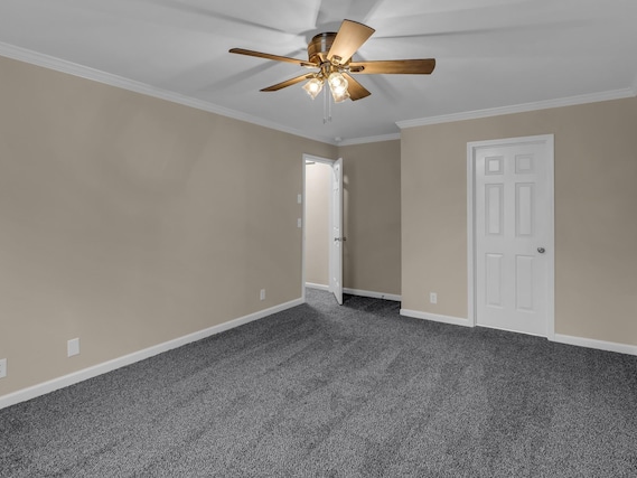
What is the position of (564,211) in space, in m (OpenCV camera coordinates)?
(2.34, -0.27, 3.68)

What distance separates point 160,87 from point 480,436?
3.53m

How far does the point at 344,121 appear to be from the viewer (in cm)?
450

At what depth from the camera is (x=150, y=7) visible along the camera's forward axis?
2012mm

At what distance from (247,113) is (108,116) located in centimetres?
151

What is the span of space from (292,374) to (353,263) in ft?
9.77

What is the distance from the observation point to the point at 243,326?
13.9 ft

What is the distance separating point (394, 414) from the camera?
2.44 meters

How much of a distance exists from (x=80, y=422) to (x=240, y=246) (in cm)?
225

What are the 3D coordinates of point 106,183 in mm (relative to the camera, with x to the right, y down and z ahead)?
(-1684, -445, 3043)

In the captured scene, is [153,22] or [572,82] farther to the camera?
[572,82]

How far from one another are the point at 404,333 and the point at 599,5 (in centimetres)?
304

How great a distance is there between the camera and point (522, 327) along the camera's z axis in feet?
13.2

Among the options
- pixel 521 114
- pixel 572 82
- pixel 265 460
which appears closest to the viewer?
pixel 265 460

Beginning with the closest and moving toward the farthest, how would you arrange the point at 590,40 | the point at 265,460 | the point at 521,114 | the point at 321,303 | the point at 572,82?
the point at 265,460
the point at 590,40
the point at 572,82
the point at 521,114
the point at 321,303

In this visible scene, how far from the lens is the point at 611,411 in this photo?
97.1 inches

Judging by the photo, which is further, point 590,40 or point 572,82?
point 572,82

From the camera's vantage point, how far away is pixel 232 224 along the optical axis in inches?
164

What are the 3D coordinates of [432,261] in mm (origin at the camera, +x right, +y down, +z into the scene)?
(1314, 258, 4448)

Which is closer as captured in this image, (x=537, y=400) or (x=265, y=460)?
(x=265, y=460)

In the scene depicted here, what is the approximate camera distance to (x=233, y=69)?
2890 millimetres

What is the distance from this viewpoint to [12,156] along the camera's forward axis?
8.29ft

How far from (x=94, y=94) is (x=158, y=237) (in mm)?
1241
